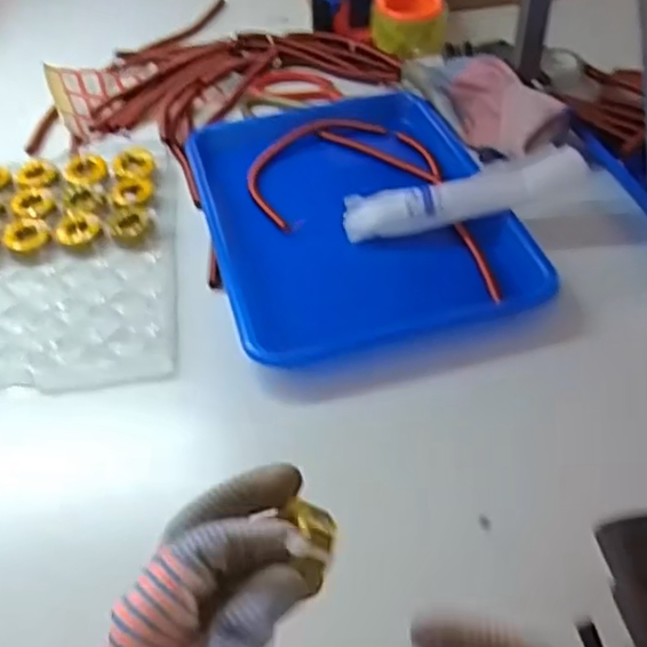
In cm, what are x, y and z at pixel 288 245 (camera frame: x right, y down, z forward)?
(-3.0, -6.8, 65.6)

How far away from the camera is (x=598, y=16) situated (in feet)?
3.02

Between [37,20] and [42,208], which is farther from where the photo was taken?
[37,20]

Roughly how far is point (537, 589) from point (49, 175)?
1.847 ft

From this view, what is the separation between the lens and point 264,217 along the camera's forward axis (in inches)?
26.84

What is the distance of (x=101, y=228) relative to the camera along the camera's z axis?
67.1 cm

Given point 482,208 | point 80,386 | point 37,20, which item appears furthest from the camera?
point 37,20

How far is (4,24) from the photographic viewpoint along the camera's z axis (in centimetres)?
101.0

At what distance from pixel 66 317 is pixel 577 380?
0.41 metres

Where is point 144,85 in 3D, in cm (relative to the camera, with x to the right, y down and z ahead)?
(-20.2, -27.0, 85.5)

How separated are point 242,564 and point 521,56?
620 millimetres

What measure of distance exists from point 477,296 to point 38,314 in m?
0.35

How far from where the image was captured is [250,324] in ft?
1.90

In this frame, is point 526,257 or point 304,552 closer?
point 304,552

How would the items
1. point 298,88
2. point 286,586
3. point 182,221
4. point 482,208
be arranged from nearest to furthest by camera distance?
1. point 286,586
2. point 482,208
3. point 182,221
4. point 298,88

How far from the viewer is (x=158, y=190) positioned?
0.72 m

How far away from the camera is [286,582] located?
0.981ft

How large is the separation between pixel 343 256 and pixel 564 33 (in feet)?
1.68

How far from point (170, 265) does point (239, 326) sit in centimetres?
11.4

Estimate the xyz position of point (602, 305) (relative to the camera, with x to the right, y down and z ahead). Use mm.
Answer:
(216, -14, 591)

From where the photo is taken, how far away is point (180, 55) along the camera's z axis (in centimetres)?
88.9

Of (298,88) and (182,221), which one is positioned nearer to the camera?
(182,221)

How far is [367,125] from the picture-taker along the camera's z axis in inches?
29.69
